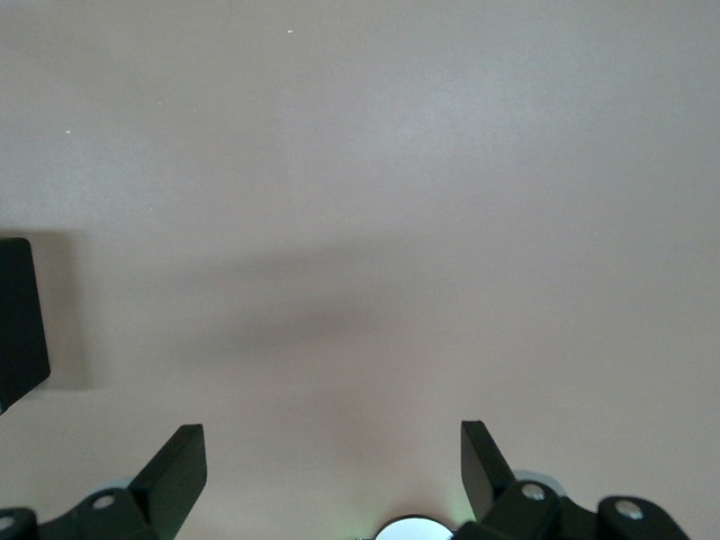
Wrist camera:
Can you tell how far pixel column 606, row 21 is from the camera (m)? 0.538 metres
Pixel column 392, row 44 is how far from the camera (m)? 0.557 metres
I'm wondering how far pixel column 612, row 487 is from pixel column 327, row 293. (in m) 0.538 metres
